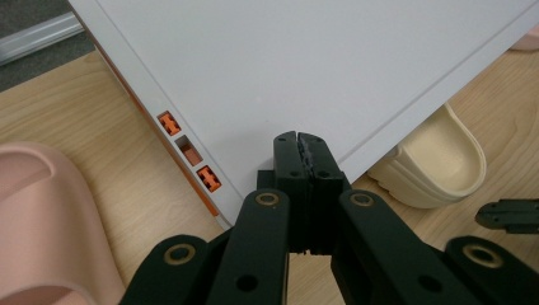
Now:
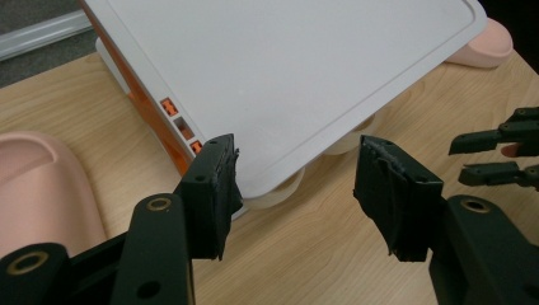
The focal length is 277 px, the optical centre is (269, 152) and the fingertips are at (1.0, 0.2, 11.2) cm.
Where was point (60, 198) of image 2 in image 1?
[59, 217]
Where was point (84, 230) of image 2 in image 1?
[87, 248]
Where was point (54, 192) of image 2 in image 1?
[52, 210]
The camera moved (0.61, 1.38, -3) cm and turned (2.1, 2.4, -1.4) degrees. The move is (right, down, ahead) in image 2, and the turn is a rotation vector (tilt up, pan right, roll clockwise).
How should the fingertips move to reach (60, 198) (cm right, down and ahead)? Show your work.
Match in image 1: (59, 217)
Lens distortion: small
Corrected for the turn = (59, 217) rotated by (-2.1, -2.4, 1.4) degrees = (36, 225)
Disparity in y = 225 - 198 = 27 px
Pixels from centre = 225 - 152 = 73 px
Depth = (focal length * move down - pixels from centre * move ahead) / disparity = (277 * 1.38 - 73 * (-3)) / 27 = (382.26 - (-219)) / 27 = 601.26 / 27 = 22.3 cm
Right of the camera ~ -17.1 cm
Down from the camera ~ 3.8 cm
Offset = (right, down, depth) - fingertips = (-17.1, 3.8, 22.3) - (1.0, 0.2, 11.2) = (-18.1, 3.6, 11.1) cm
Between the fingers? no
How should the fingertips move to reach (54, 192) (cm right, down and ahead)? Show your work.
Match in image 1: (52, 210)
Lens distortion: small
Corrected for the turn = (52, 210) rotated by (-2.1, -2.4, 1.4) degrees = (29, 217)
Disparity in x = 29 - 54 = -25 px
Pixels from centre = 29 - 269 = -240 px
Depth = (focal length * move right - pixels from centre * move ahead) / disparity = (277 * 0.61 - (-240) * (-3)) / (-25) = (168.97 - 720) / (-25) = -551.03 / (-25) = 22.0 cm
Right of the camera ~ -17.3 cm
Down from the camera ~ 3.2 cm
Offset = (right, down, depth) - fingertips = (-17.3, 3.2, 22.0) - (1.0, 0.2, 11.2) = (-18.3, 3.0, 10.8) cm
Between the fingers? no
